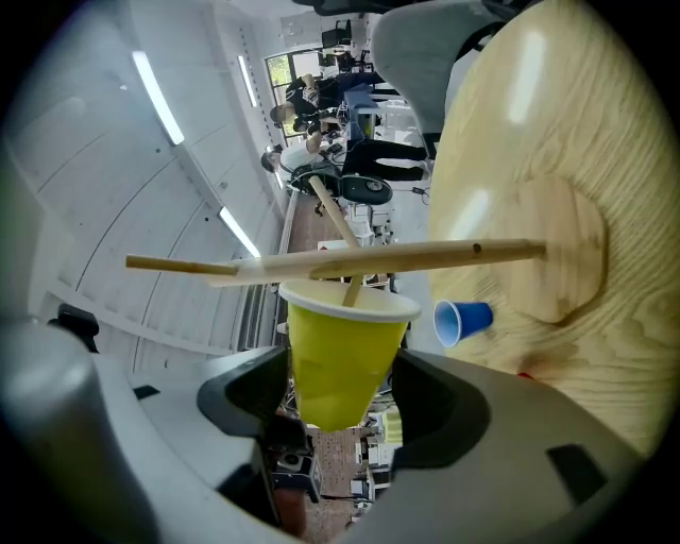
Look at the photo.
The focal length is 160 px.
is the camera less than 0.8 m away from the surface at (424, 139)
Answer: Yes.
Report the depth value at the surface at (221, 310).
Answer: Estimated at 2.35 m.
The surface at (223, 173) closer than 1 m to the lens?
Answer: No.
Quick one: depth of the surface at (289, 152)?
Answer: Maybe 1.24 m.
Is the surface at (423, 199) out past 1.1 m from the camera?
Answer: Yes.
